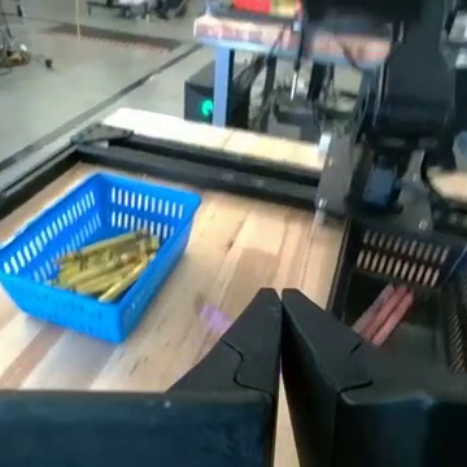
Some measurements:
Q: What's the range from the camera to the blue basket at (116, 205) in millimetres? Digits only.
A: 415
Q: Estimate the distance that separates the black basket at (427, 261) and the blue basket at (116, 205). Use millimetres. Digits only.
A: 300
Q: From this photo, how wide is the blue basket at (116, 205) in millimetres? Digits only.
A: 115
